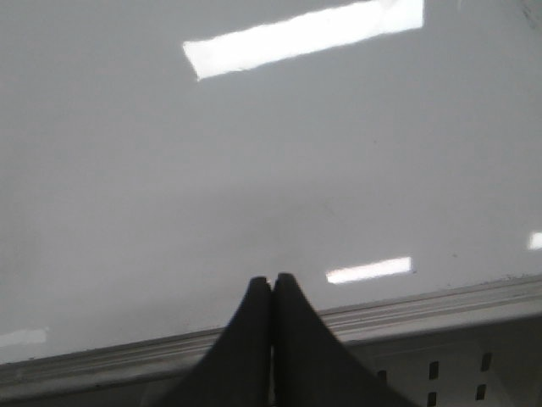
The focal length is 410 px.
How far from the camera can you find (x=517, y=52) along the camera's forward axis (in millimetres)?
245

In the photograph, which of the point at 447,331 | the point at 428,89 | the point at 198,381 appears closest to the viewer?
the point at 198,381

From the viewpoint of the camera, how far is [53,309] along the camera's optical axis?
235mm

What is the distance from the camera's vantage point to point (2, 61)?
25.3 cm

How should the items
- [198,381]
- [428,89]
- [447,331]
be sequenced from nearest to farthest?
[198,381] → [447,331] → [428,89]

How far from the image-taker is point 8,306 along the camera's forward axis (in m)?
0.235

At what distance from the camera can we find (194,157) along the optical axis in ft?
0.807

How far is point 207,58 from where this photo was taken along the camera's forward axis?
25.3 centimetres

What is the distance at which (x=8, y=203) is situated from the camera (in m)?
0.243

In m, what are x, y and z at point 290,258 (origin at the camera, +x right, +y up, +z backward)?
(0.009, -0.036, -0.235)

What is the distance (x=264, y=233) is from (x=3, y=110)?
0.172 meters

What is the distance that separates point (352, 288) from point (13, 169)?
20.8 cm

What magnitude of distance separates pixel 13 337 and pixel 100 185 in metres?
0.096

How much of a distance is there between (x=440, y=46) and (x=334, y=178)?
10.1 cm

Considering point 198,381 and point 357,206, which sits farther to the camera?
point 357,206

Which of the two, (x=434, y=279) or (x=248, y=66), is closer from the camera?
(x=434, y=279)

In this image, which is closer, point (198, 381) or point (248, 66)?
point (198, 381)

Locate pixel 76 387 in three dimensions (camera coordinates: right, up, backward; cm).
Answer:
(-10.8, -10.5, -22.9)

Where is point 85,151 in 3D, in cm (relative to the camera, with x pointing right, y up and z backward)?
(-11.2, 2.6, -24.7)

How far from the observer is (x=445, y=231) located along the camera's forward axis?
23.1 cm

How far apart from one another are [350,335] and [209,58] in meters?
0.180

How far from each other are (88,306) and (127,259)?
0.110 ft

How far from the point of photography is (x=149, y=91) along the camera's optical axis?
25.1 cm
